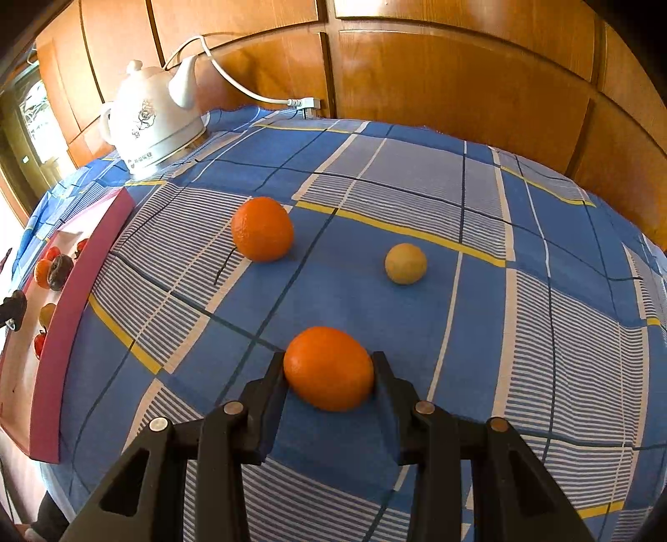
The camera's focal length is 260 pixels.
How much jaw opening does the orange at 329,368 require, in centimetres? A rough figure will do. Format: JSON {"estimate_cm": 4}
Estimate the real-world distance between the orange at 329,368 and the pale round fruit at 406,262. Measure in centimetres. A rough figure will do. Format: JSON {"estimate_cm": 7}
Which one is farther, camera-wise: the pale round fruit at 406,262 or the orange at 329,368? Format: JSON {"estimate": "pale round fruit"}
